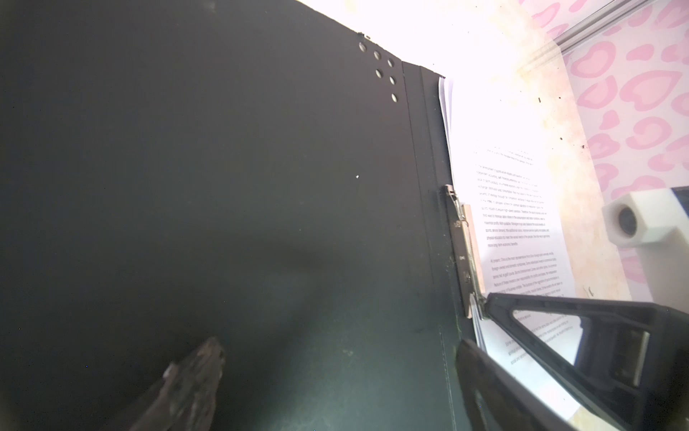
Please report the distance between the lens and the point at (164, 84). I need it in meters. 0.106 m.
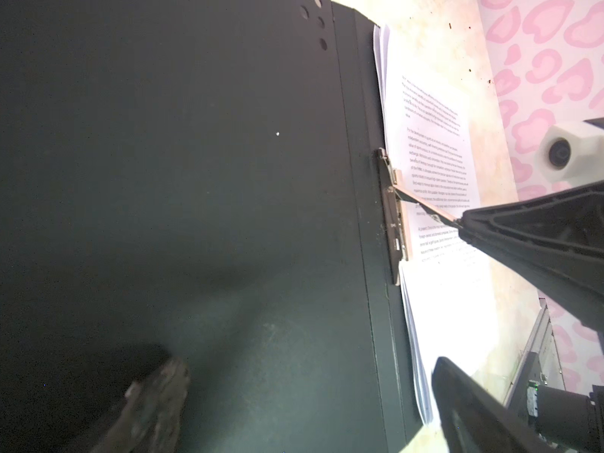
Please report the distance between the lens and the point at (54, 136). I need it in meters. 0.085 m.
